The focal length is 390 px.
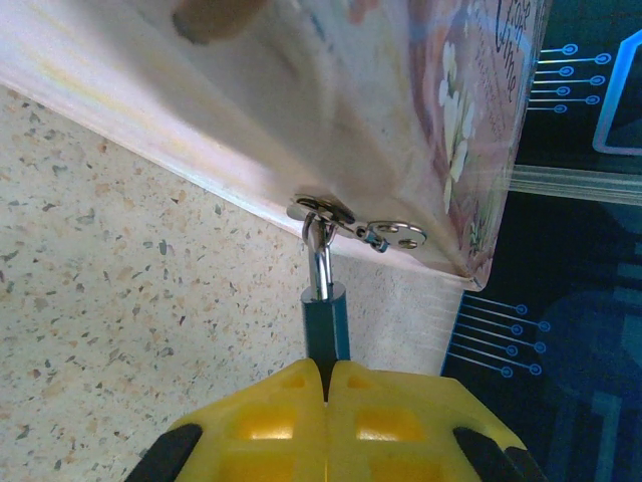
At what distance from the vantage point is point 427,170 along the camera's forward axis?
7.9 cm

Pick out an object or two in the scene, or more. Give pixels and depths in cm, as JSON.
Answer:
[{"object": "padlock", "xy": [326, 316], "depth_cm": 9.2}, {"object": "tin", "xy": [301, 121], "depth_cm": 5.8}]

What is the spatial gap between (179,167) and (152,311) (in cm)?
5.0

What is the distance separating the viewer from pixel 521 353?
647 mm

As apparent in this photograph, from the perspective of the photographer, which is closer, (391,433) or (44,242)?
(391,433)

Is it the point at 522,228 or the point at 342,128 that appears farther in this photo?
the point at 522,228

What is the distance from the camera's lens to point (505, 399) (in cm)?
62.7

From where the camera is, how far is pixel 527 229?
2.405ft

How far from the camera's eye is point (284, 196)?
0.331 feet

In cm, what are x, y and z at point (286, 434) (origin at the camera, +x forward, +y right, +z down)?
(7.1, -0.6, 3.5)

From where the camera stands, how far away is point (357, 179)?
0.072m

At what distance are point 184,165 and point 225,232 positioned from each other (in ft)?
0.152

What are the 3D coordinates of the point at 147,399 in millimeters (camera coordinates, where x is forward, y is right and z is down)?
(135, -60, 55)

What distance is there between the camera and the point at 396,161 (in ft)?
0.225

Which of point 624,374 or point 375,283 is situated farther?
point 624,374

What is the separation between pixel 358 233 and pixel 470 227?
48mm

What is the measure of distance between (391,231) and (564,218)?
29.92 inches

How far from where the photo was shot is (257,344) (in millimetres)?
183
